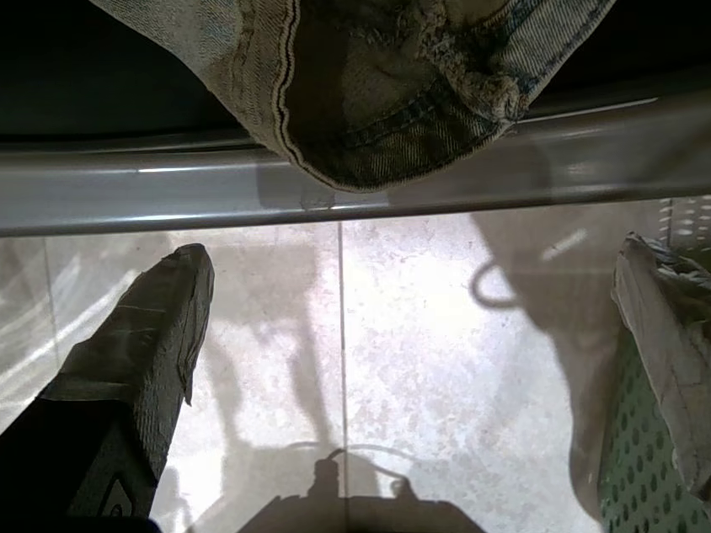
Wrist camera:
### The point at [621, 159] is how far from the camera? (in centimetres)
21.6cm

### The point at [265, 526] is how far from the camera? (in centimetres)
64.0cm

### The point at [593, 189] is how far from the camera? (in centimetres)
22.9cm

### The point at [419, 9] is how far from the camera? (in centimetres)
14.6cm

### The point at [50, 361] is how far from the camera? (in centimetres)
64.6cm

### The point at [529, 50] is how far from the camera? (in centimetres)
13.7cm

